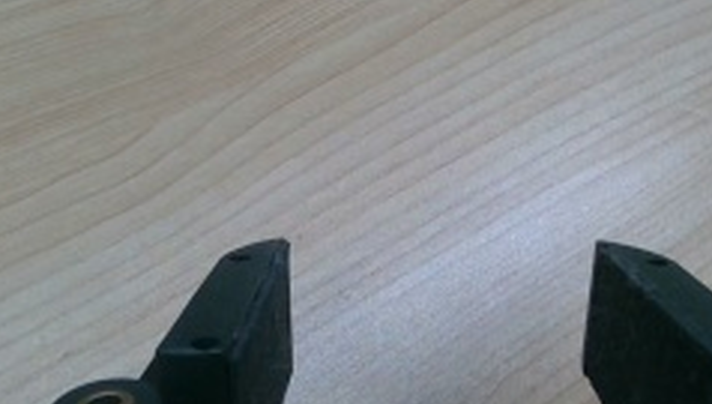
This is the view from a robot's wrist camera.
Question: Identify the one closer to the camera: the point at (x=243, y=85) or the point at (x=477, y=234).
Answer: The point at (x=477, y=234).

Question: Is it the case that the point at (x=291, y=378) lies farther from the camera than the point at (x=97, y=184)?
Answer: No.

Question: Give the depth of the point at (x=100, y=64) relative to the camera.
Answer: 19.3 centimeters.

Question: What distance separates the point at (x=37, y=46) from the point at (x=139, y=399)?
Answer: 16.3 centimeters.

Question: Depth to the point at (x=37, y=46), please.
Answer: 19.9 centimeters.

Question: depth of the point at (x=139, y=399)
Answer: 6.8 centimeters.

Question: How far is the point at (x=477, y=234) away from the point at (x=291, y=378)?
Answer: 5.4 centimeters.

